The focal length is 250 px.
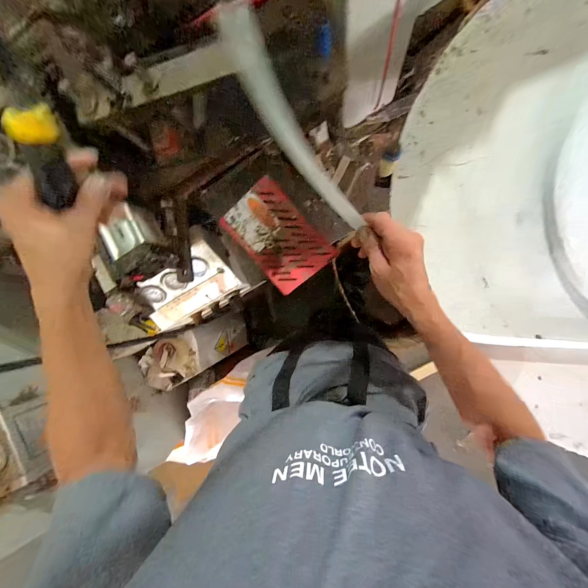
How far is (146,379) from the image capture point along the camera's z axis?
842 mm

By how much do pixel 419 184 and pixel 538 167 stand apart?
6.27 inches

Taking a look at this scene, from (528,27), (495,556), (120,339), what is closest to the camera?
(495,556)

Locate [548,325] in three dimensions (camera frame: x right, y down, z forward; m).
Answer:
(0.387, 0.048, 0.380)

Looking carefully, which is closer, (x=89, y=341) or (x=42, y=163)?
(x=42, y=163)

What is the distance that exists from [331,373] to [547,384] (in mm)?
324

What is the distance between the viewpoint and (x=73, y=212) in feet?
0.82

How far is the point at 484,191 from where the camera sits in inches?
15.03

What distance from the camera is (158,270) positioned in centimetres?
49.0

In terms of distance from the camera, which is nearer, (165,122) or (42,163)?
(42,163)

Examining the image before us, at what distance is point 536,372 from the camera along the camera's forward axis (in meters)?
0.38

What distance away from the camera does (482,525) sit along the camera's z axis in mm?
180

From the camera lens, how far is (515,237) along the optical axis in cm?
37.9

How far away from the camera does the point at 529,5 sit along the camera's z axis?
1.210ft

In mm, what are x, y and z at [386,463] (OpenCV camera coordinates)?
(85, 155, 229)

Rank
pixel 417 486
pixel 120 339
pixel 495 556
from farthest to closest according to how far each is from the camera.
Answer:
pixel 120 339
pixel 417 486
pixel 495 556

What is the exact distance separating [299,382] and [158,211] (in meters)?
0.43

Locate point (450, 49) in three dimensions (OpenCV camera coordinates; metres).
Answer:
(0.244, -0.381, 0.390)

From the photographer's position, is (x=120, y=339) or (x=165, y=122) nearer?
(x=165, y=122)

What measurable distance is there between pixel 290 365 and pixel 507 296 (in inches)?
15.11

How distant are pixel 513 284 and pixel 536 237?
0.07 meters

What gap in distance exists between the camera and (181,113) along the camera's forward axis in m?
0.41

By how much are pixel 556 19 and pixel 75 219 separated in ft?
2.30
